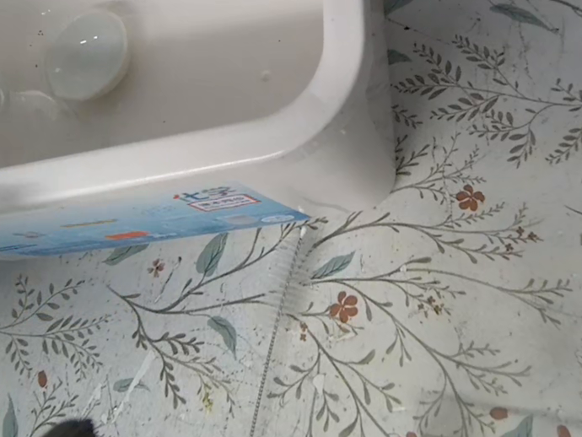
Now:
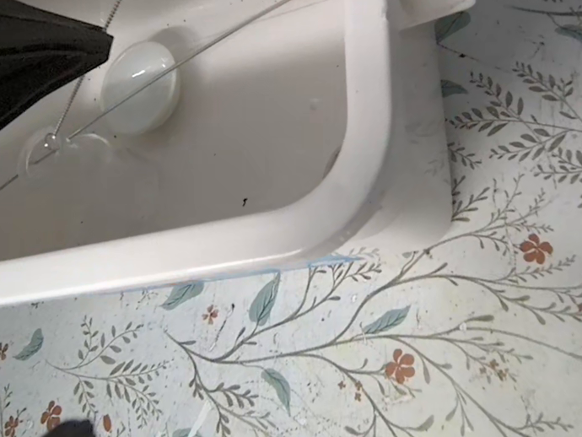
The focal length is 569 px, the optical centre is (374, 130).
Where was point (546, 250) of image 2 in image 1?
[479, 199]
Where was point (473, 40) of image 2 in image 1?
[417, 14]
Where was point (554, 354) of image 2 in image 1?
[484, 289]
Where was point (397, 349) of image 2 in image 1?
[342, 292]
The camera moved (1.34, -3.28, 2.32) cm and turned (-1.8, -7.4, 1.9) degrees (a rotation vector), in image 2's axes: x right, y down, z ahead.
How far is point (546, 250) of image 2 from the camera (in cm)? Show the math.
Match in image 1: (479, 199)
Lens distortion: small, but non-square pixels can throw off triangulation
Estimated depth ≈ 28.4 cm
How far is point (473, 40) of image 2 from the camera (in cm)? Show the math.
Match in image 1: (417, 14)
Lens distortion: small, but non-square pixels can throw off triangulation
Estimated depth ≈ 33.3 cm
